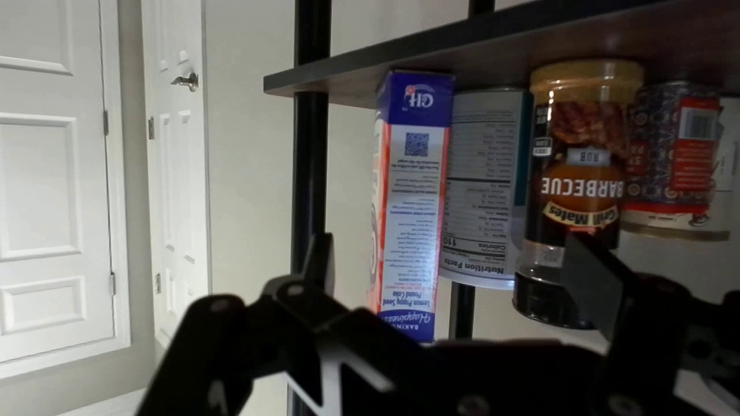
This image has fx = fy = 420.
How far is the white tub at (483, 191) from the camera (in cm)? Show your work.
True size ~ 13.4 cm
Opposite edges: (478, 286), (494, 88)
Apparent size = sqrt((494 - 478)**2 + (286 - 88)**2) = 199 px
Distance from the camera = focal length * true size / apparent size = 420 * 13.4 / 199 = 28.3 cm
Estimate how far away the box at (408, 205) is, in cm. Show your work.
True size ~ 4.3 cm
Opposite edges: (374, 202), (442, 208)
Apparent size = sqrt((442 - 374)**2 + (208 - 202)**2) = 68 px
Distance from the camera = focal length * true size / apparent size = 420 * 4.3 / 68 = 26.6 cm
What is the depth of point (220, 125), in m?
1.418
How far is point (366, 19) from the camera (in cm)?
88.9
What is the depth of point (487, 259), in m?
0.288
